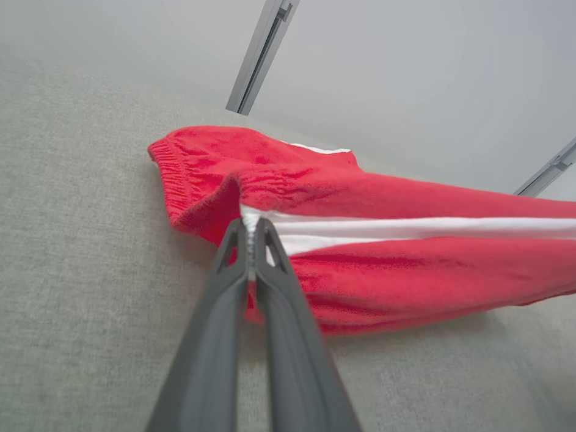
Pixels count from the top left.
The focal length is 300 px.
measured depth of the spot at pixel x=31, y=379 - 4 inches
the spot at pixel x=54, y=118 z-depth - 9 inches
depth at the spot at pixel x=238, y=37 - 24 inches
